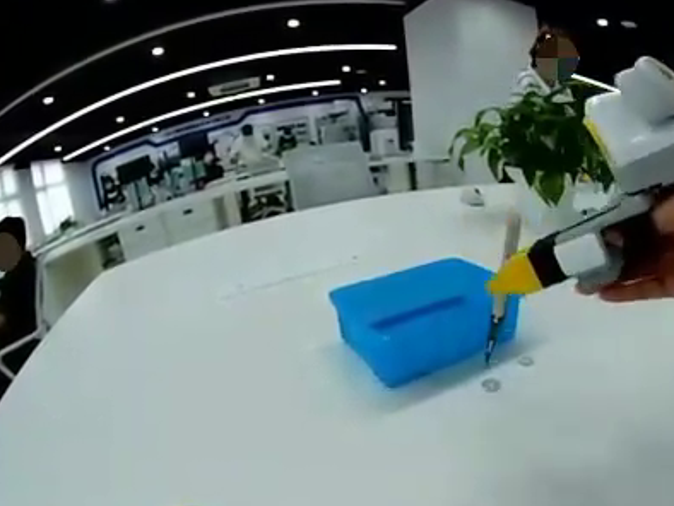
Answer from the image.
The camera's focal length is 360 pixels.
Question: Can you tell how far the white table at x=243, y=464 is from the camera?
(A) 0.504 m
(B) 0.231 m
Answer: B

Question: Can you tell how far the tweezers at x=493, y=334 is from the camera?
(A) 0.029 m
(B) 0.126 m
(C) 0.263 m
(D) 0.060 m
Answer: C

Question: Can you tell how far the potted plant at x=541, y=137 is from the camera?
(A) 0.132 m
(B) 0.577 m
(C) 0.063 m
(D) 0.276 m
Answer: B

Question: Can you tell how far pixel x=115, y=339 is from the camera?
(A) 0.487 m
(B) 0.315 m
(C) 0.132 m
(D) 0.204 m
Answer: A

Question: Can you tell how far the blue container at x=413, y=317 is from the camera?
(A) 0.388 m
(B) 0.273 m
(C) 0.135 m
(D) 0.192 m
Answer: A

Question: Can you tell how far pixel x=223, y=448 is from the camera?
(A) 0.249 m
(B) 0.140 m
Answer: A

